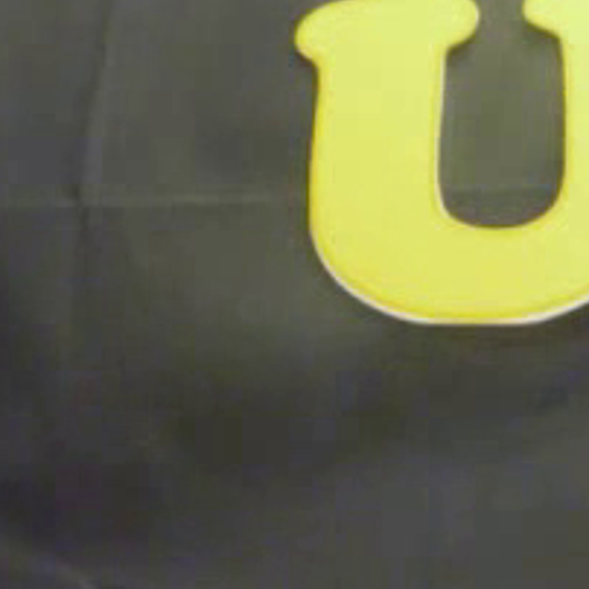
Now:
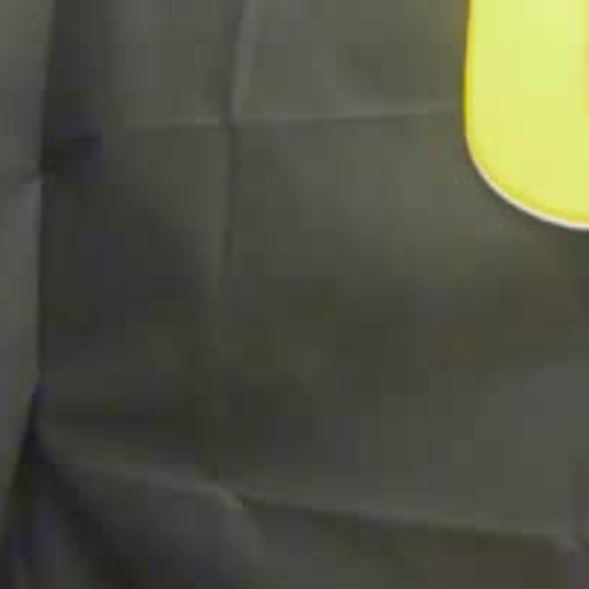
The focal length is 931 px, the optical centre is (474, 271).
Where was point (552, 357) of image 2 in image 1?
[394, 450]
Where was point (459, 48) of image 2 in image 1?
[306, 134]
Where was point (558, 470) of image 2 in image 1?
[403, 564]
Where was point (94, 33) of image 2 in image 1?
out of view
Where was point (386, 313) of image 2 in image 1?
[230, 403]
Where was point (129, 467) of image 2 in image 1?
out of view
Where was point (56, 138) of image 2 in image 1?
out of view
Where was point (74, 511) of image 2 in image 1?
out of view
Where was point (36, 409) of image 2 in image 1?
out of view
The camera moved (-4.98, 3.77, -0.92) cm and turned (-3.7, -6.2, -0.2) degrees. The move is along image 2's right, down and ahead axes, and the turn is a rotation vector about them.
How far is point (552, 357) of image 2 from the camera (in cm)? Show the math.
In image 1: (394, 450)
Lens distortion: too large to triangulate
Depth ~ 78.6 cm
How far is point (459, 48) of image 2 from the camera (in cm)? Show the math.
In image 1: (306, 134)
Lens distortion: too large to triangulate
Depth ~ 86.7 cm
